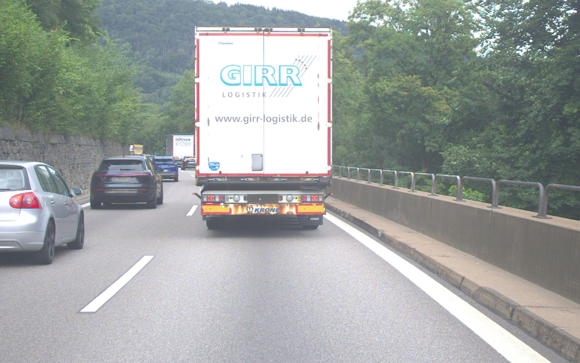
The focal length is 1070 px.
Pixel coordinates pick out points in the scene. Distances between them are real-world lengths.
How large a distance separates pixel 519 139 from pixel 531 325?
27.6 metres

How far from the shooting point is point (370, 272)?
14475mm

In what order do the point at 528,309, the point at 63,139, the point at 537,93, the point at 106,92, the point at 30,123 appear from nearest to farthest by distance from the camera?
1. the point at 528,309
2. the point at 30,123
3. the point at 537,93
4. the point at 63,139
5. the point at 106,92

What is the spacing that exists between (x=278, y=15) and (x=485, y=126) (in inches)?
849

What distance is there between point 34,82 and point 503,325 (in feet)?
83.2

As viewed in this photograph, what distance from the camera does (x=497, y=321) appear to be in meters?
10.1

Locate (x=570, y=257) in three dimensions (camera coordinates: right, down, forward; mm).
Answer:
(2832, 762, 10772)

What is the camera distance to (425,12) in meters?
55.7

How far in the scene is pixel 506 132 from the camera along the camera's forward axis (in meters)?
36.2

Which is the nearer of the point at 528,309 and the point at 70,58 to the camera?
the point at 528,309

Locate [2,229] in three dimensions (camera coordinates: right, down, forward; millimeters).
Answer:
(-3621, 601, 13405)

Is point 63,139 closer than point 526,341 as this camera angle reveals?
No

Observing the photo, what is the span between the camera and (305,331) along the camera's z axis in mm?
9575

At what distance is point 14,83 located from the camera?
98.5 feet

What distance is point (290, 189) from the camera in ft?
74.9

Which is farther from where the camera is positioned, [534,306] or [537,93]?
[537,93]

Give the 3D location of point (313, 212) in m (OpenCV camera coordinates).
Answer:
(0.43, 0.57, 19.42)

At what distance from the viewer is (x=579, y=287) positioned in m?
10.4

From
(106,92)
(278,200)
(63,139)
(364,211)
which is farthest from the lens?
(106,92)

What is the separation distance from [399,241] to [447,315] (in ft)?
27.5

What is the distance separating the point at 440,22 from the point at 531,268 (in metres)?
43.3

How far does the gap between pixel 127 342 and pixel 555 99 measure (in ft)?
88.0

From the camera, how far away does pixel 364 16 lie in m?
59.0
